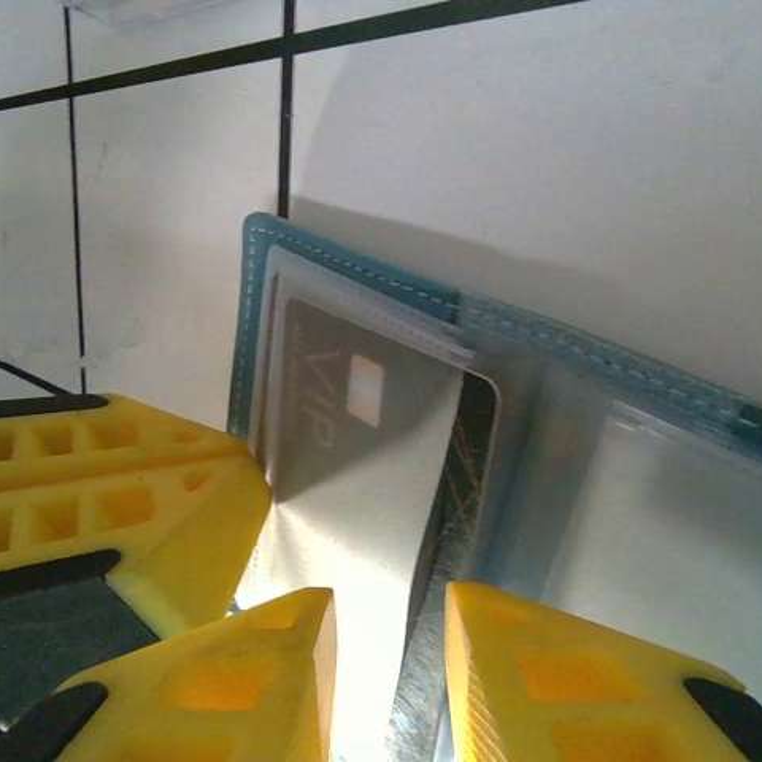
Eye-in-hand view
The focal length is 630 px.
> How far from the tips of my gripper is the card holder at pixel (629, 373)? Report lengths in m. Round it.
0.05 m
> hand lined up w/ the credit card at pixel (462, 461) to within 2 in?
yes
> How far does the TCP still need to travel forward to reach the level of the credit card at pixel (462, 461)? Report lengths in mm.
21 mm
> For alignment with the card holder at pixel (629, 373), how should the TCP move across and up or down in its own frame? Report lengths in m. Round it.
right 0.04 m and up 0.03 m
